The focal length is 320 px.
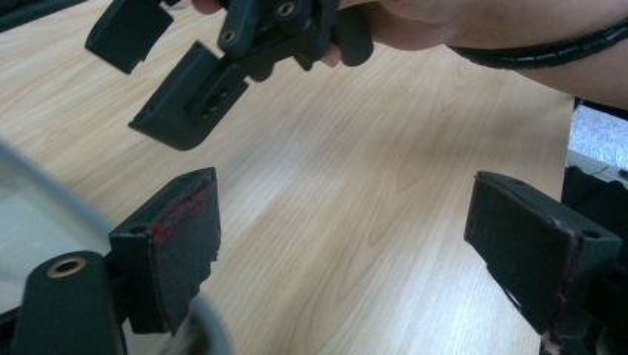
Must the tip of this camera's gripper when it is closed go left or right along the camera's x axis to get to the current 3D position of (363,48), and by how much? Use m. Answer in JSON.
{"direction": "right", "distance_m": 0.022}

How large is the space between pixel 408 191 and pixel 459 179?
2.09 inches

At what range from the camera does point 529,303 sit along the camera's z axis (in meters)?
0.08

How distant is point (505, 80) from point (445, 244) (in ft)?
0.85

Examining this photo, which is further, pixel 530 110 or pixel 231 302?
pixel 530 110

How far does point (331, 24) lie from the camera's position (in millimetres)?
122

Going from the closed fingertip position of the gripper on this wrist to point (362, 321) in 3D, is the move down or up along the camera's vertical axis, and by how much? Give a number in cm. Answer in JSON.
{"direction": "down", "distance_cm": 8.6}

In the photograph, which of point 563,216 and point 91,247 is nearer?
point 563,216

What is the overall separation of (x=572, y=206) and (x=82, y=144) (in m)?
0.48

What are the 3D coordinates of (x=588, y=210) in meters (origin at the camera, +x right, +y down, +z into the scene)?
(0.286, 0.034, 0.332)

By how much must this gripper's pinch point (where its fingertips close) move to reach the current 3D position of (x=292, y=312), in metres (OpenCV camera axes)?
(-0.024, 0.080, 0.094)

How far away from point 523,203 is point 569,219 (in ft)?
0.03

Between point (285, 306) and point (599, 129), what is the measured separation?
1574 millimetres

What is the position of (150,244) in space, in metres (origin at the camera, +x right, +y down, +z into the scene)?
(-0.033, 0.013, 0.064)

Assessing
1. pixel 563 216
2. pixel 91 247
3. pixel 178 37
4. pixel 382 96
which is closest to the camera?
pixel 563 216

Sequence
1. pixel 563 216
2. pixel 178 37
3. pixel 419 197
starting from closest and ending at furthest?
pixel 563 216, pixel 419 197, pixel 178 37

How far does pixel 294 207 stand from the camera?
10.09 inches

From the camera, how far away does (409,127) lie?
0.32m

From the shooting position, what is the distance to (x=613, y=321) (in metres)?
0.06

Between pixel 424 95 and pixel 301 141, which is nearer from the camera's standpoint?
pixel 301 141

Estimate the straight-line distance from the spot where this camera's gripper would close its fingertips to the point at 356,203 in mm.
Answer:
153

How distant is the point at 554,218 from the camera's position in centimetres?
7.0

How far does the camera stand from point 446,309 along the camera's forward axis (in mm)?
216

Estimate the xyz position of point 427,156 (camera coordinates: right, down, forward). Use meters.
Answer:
(0.106, -0.021, 0.302)

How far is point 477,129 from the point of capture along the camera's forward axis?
1.086 feet

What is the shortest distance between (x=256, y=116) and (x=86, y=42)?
168 millimetres

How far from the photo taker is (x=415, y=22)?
18.7 centimetres
